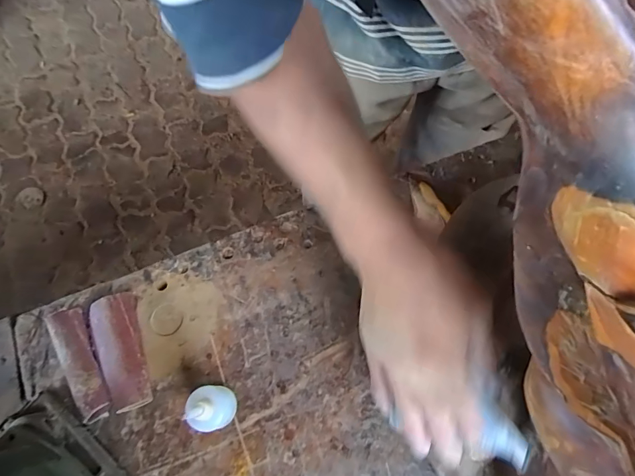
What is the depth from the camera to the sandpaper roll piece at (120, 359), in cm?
40.1
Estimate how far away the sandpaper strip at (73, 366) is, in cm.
40.3
